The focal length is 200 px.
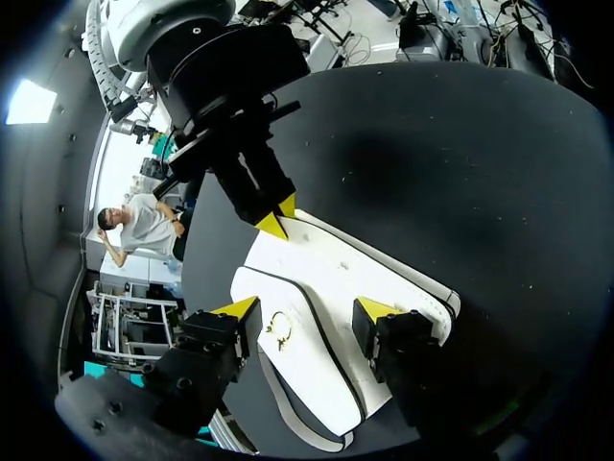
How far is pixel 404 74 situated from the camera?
0.155 metres

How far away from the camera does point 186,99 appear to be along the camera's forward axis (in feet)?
0.268

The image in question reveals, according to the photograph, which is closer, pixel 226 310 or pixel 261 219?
pixel 226 310

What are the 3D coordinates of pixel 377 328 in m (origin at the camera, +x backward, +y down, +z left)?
(-0.075, 0.042, -0.030)

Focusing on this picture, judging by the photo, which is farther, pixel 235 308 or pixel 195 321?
pixel 235 308

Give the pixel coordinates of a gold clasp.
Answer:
(278, 328)

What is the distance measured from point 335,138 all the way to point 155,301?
12.985ft

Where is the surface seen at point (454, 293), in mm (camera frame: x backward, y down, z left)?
(-107, 44, -101)

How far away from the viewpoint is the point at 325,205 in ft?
0.676

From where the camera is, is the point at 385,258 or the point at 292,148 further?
the point at 292,148

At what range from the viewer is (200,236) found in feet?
1.665

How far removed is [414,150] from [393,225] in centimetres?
6.7

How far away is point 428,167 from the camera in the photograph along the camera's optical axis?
135mm

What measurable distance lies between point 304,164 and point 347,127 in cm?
7.0

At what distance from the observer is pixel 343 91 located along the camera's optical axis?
0.704 feet

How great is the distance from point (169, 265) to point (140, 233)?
3.099 metres

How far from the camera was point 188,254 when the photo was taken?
0.607m

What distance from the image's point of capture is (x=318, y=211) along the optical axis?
21.2 centimetres
